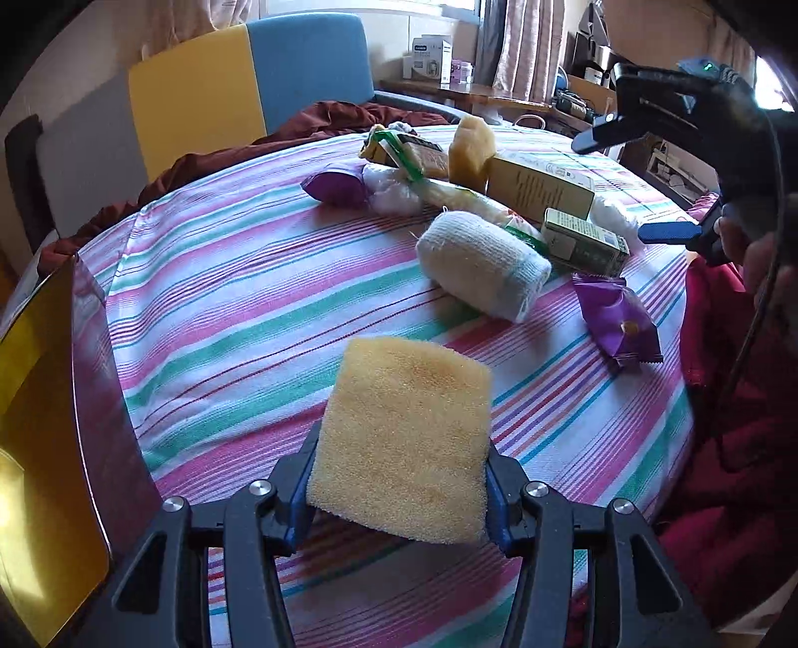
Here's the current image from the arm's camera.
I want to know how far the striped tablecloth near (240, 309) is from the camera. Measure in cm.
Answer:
approx. 16.9 cm
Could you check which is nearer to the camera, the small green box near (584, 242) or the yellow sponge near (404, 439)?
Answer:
the yellow sponge
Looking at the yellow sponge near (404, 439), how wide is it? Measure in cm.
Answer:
approx. 5.4 cm
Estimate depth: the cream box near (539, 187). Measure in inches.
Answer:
approx. 8.6 in
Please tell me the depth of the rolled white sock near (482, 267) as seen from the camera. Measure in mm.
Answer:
approx. 143 mm
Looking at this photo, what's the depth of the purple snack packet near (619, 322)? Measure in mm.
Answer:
approx. 138 mm
